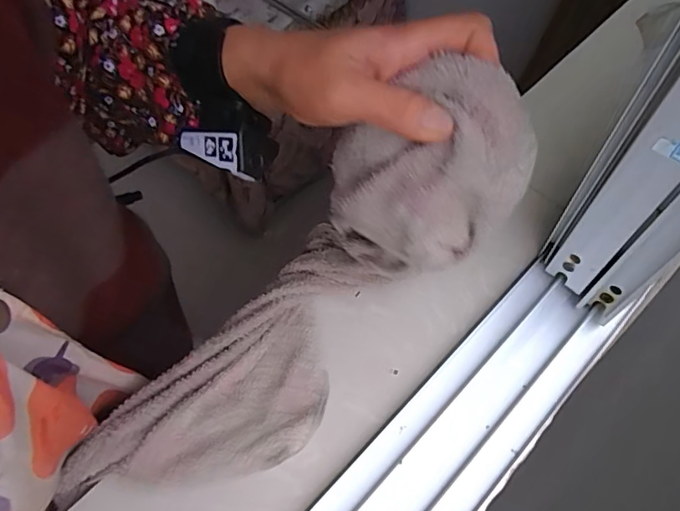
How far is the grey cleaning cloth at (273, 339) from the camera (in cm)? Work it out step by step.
Opposite edges: (467, 55), (61, 510)
True size ≈ 36.5 cm
Size in pixels = √((467 - 61)² + (510 - 55)²) = 610 px
Focal length ≈ 500 px
Distance = focal length × true size / size in pixels = 500 × 36.5 / 610 = 29.9 cm
